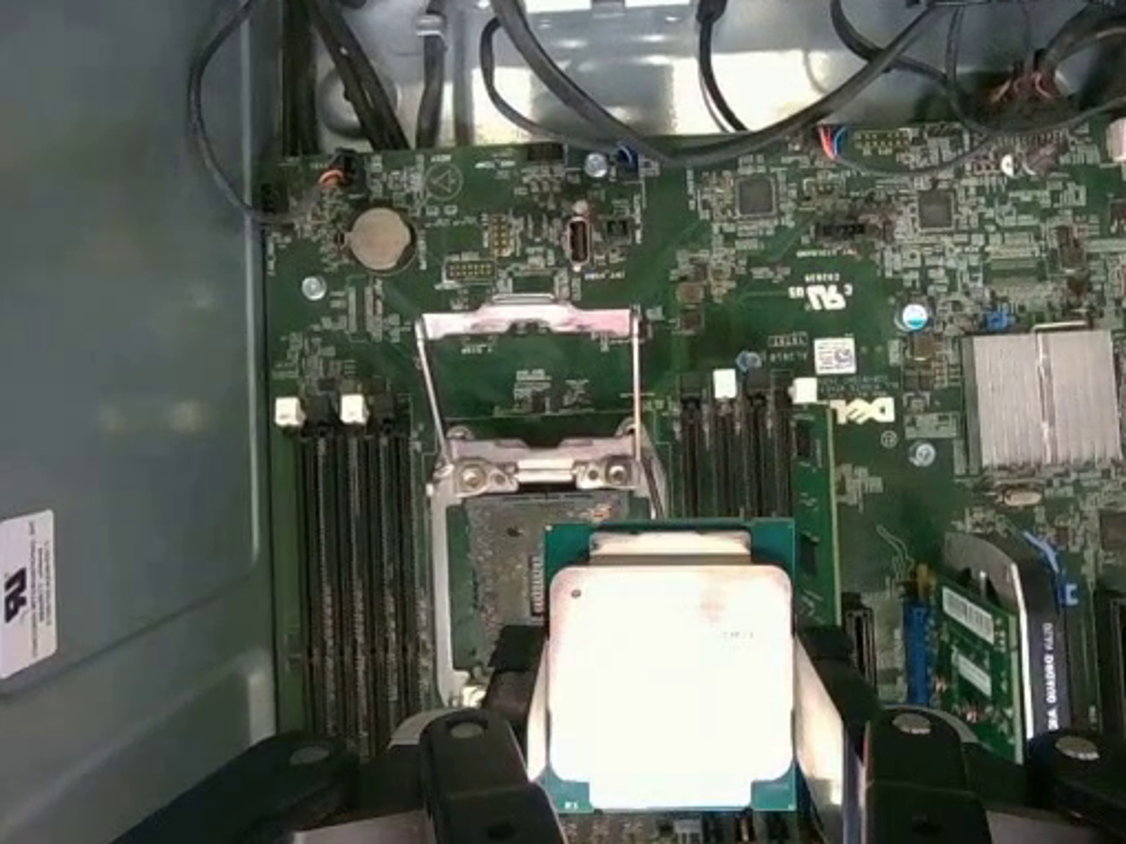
Query: Was the camera aimed too far right to have the silver heatsink centred?
Result: No
Query: Moving the silver heatsink away from the photo's centre by pushing: which side is the pusher on, right or left?
Result: Left
